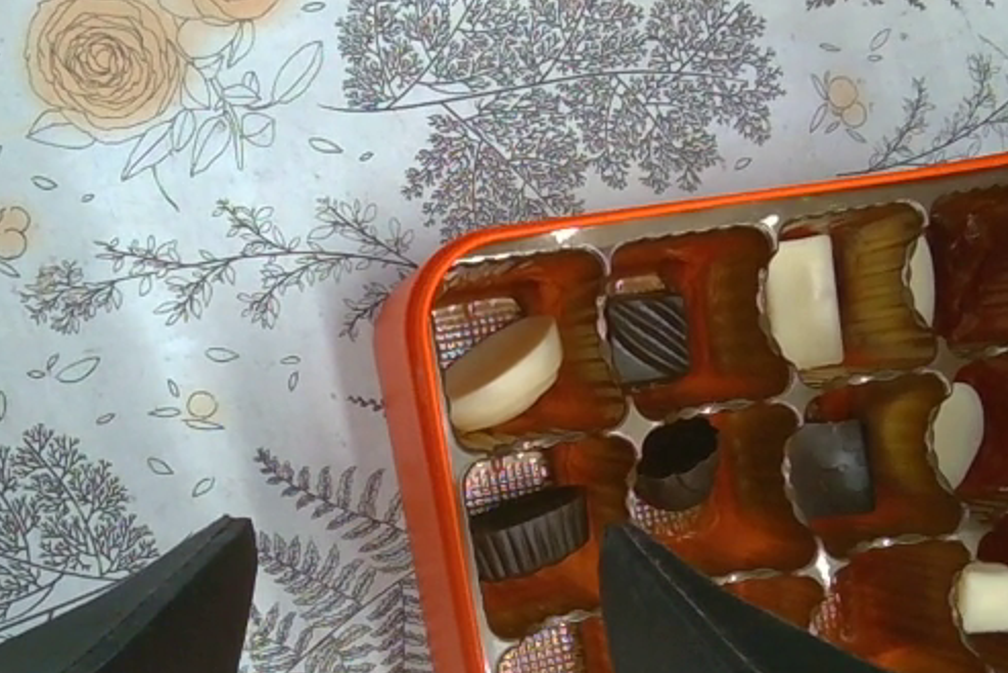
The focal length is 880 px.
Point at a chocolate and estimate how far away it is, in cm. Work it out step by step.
Location: (528, 534)
Endpoints: (519, 496), (541, 568)
Size in pixels = sqrt((541 - 519)**2 + (568 - 496)**2) = 75 px
True size ~ 2.0 cm
Distance from the camera = focal length * true size / size in pixels = 880 * 2.0 / 75 = 23.5 cm
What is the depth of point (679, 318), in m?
0.239
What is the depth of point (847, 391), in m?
0.249
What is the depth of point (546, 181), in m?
0.248
